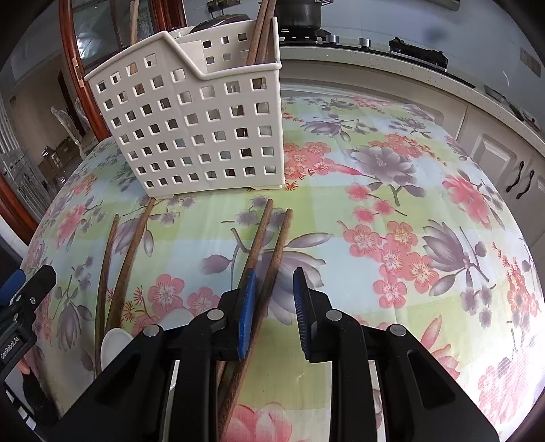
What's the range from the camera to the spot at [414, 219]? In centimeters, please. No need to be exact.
The spot at [414, 219] sits about 15 cm away.

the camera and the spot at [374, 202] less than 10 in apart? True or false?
true

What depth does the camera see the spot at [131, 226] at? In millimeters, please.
The spot at [131, 226] sits about 178 mm away.

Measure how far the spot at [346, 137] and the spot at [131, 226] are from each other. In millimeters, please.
It's about 269 mm.

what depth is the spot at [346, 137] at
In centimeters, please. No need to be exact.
24 cm or so.

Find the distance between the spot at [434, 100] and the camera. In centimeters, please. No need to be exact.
35 cm, roughly.

